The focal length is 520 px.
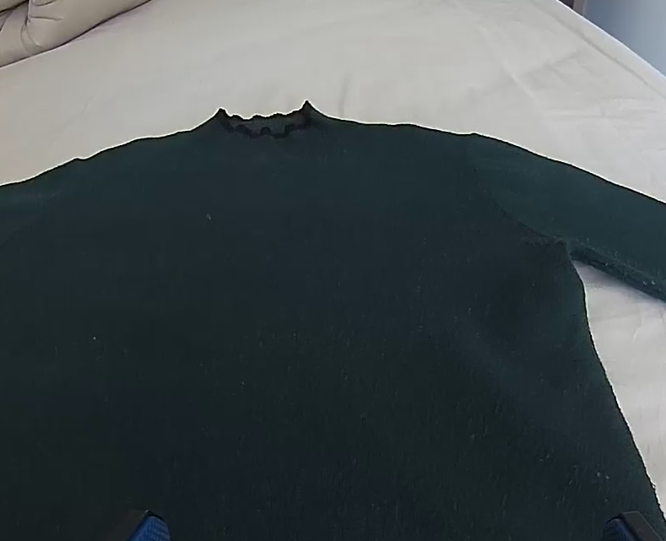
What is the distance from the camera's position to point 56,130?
2.440 ft

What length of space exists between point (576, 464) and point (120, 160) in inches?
23.58

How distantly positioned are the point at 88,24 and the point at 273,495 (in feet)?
4.704

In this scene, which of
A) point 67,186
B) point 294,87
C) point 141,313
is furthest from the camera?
point 294,87

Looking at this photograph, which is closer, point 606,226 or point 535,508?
point 535,508

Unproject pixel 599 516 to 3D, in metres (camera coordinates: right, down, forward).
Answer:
(0.167, 0.152, 0.269)

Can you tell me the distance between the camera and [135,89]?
84.5 cm

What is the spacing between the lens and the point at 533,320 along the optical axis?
0.398 m

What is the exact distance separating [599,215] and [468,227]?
0.162 meters

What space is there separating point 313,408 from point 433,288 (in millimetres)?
146

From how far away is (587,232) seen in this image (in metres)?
0.491

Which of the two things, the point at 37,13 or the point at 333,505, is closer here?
the point at 333,505

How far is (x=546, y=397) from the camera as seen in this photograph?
13.45 inches

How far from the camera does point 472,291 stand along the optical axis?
0.417 meters

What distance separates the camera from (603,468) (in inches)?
11.65

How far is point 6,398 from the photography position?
36.3cm

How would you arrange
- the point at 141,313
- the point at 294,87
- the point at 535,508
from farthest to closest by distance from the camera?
the point at 294,87
the point at 141,313
the point at 535,508

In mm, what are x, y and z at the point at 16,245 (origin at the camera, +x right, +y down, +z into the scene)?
(-353, -45, 503)

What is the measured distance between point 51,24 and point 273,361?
1241mm

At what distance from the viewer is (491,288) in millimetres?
421

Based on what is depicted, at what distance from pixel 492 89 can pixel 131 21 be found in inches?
40.10

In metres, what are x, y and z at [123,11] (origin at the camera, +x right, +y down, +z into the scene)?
(-0.654, -0.815, 1.362)

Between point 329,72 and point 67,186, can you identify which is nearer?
point 67,186
